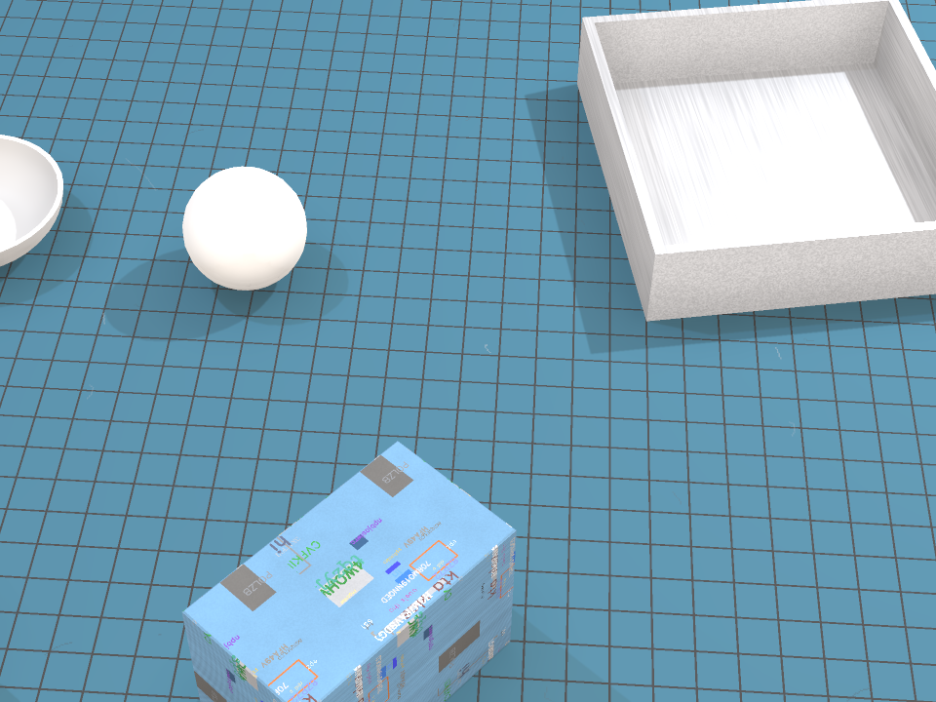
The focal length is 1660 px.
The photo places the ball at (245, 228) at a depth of 865mm.
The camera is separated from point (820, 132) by 1006mm.
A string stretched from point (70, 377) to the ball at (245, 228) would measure 120mm.
